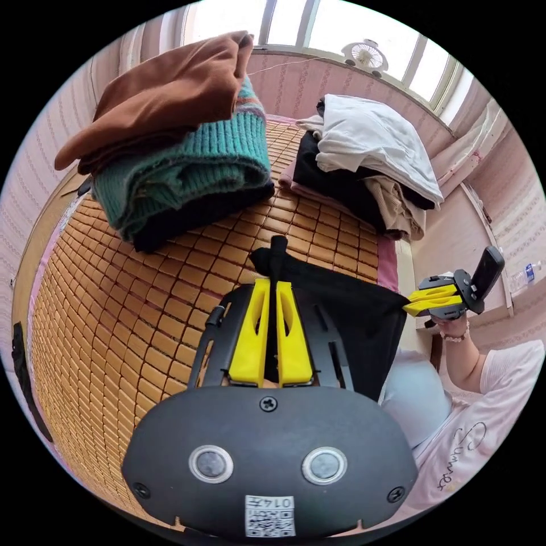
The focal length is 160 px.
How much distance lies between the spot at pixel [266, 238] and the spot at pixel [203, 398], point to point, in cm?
24.9

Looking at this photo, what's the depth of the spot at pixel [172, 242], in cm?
25.0

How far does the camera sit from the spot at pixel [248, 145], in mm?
153

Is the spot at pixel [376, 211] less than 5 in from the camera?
No.

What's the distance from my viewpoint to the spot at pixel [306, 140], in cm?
24.9

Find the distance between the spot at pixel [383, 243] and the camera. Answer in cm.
29.6

